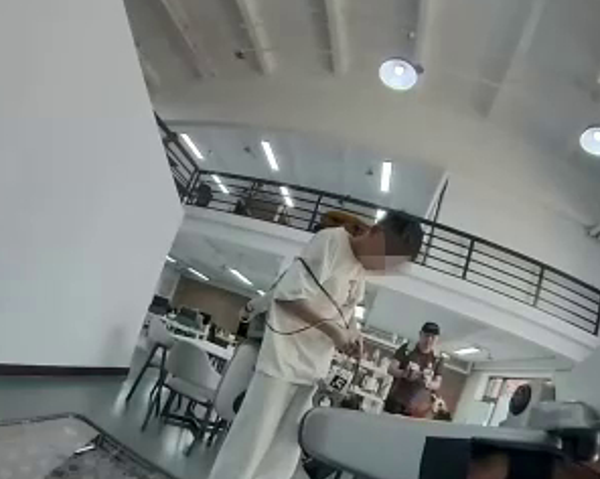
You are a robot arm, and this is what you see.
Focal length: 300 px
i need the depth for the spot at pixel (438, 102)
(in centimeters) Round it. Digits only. 541
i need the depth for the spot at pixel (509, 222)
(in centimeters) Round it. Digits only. 491
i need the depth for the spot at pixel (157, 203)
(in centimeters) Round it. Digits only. 295
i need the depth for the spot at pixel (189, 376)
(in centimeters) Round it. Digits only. 178
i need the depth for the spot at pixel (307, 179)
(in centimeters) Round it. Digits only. 743
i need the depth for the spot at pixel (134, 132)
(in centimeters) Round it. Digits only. 248
